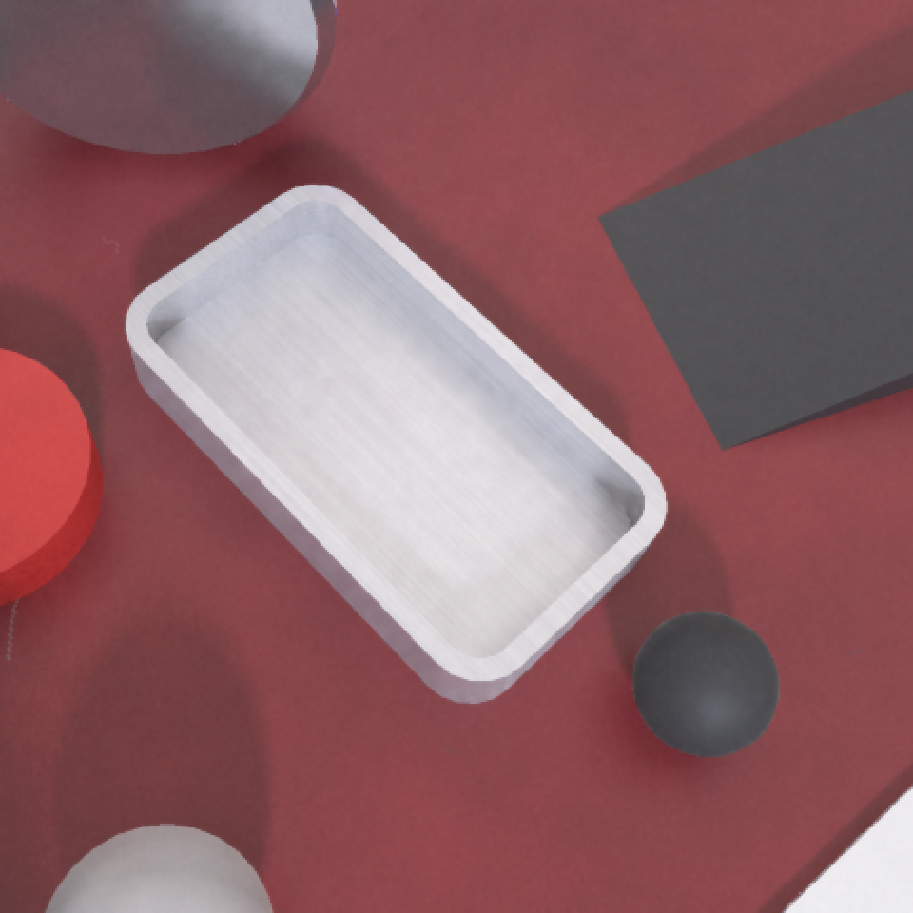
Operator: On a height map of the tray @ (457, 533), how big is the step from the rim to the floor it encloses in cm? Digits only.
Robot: 1.3
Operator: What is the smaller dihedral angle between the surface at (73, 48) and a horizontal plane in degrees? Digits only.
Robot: 90
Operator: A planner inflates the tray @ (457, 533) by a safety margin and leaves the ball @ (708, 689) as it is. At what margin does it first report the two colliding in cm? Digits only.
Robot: 1.3
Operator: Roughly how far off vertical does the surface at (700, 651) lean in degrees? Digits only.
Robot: 68
